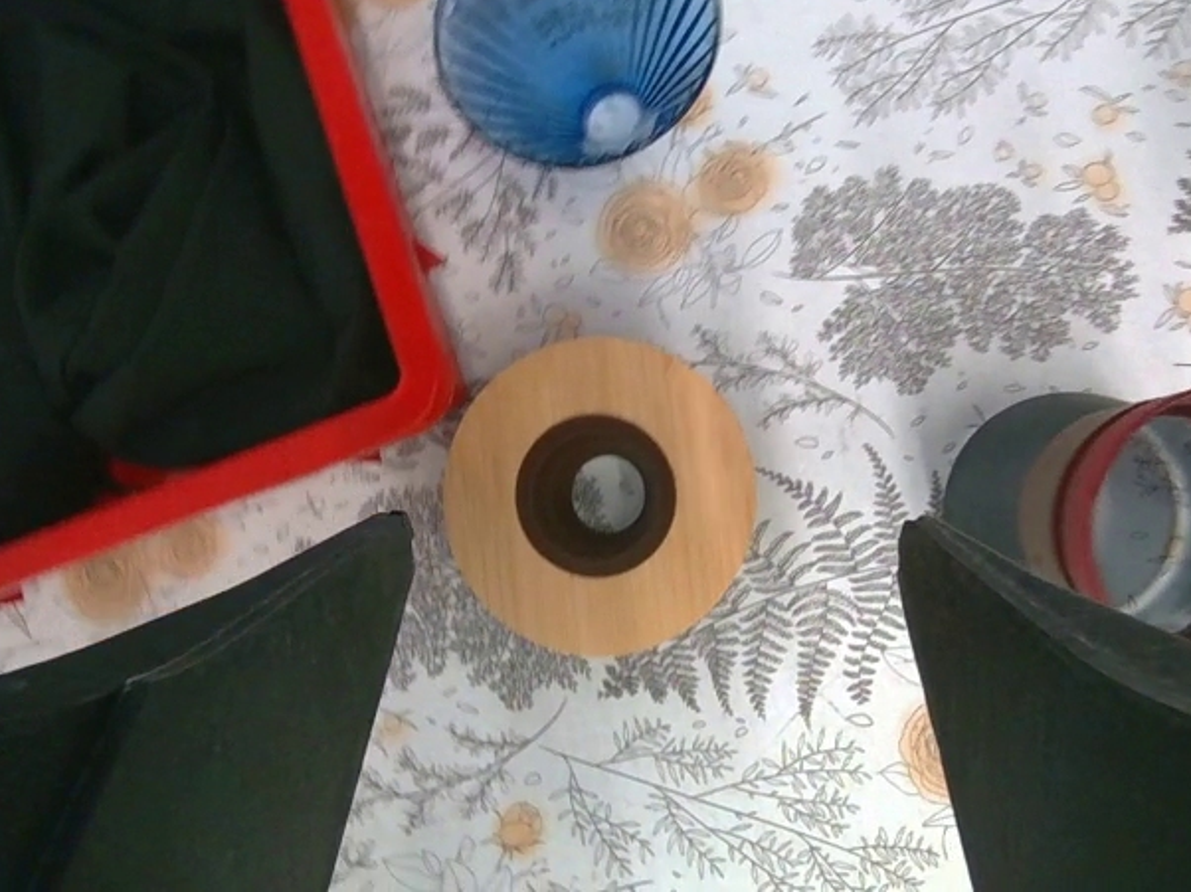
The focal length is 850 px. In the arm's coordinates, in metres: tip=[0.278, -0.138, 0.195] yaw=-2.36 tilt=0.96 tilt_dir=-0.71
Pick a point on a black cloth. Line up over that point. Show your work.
Black cloth: at (44, 220)
Spot straight below the gripper: (710, 515)
Gap right in the image ≈ -0.228 m
Gap up in the image ≈ 0.101 m
Image right, in the arm's axes = (cos(yaw), sin(yaw)) = (cos(-2.36), sin(-2.36)) = (-0.710, -0.704)
Image up, in the arm's axes = (-sin(yaw), cos(yaw)) = (0.704, -0.710)
Move = gap right · image right + gap up · image up = -0.228 · (-0.710, -0.704) + 0.101 · (0.704, -0.710) = (0.233, 0.089) m
Goal = tip + move = (0.278, -0.138) + (0.233, 0.089) = (0.511, -0.049) m
Distance to move = √(0.233² + 0.089²) = 0.249 m
Lined up before the move (within 0.02 m)? 0.249 ≥ 0.02, so no
